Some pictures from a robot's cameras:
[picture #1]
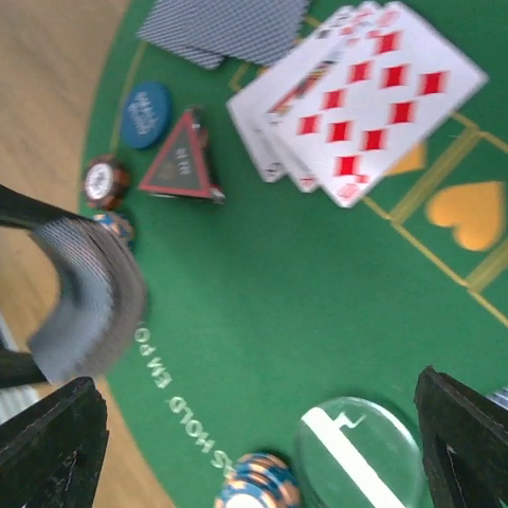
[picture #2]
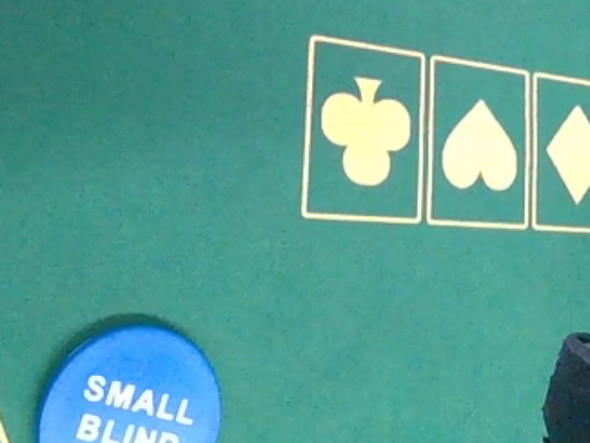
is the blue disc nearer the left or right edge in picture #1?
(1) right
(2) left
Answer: (2)
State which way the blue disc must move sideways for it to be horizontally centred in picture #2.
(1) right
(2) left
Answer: (1)
